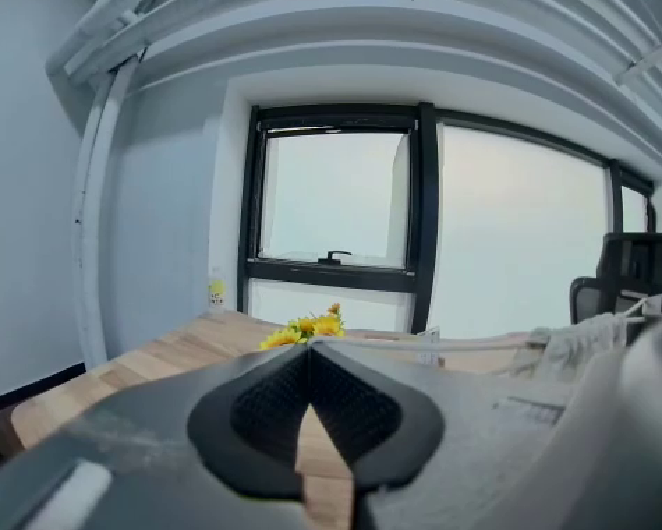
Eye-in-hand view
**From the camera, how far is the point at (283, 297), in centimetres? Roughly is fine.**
112 centimetres.

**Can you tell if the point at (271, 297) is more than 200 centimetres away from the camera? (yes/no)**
No.

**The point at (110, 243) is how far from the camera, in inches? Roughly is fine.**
33 inches.

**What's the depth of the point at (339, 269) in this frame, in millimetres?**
1048 millimetres.

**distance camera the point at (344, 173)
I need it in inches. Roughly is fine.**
40 inches.

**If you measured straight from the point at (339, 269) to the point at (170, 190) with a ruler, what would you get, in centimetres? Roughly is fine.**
90 centimetres.

